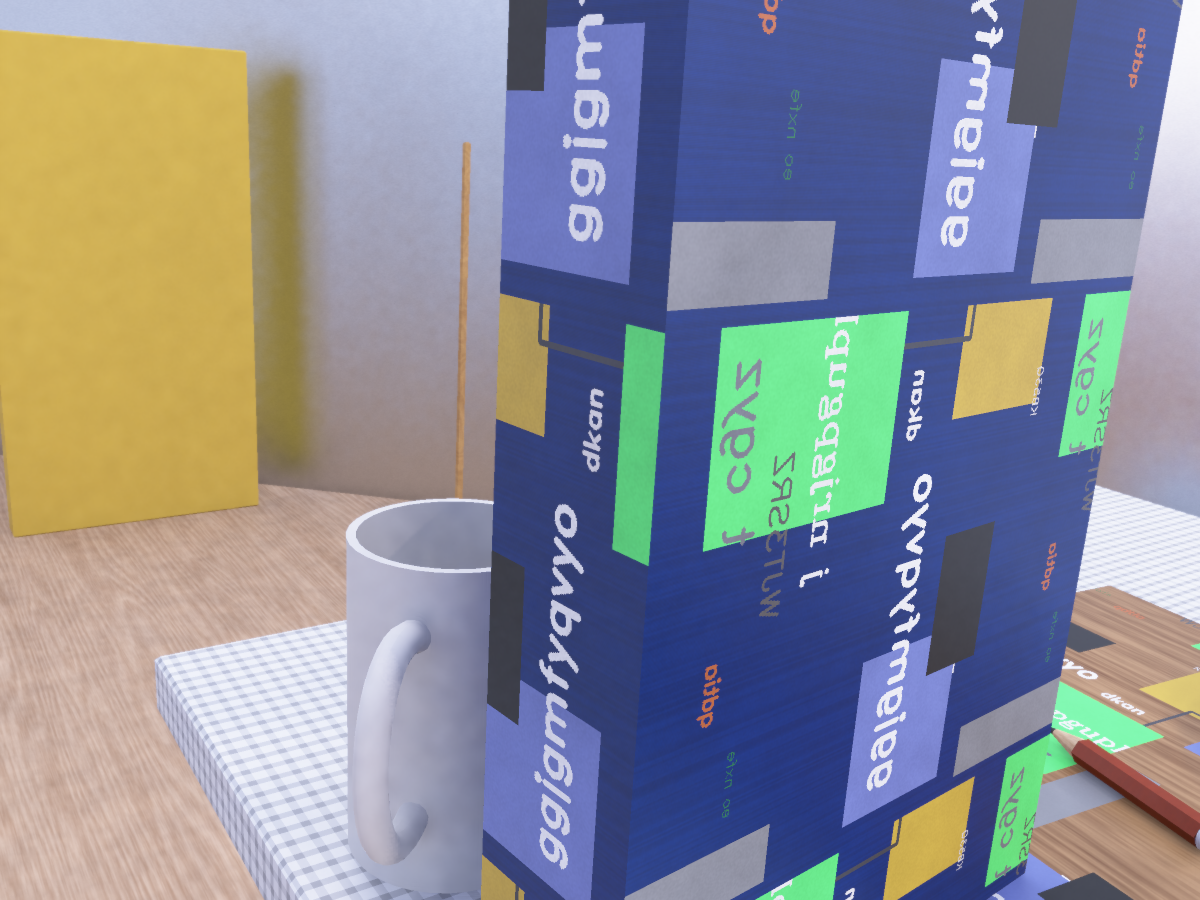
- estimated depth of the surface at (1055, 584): 13.4 inches
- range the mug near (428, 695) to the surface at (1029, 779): 7.6 inches
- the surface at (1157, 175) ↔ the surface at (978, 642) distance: 97.9 inches
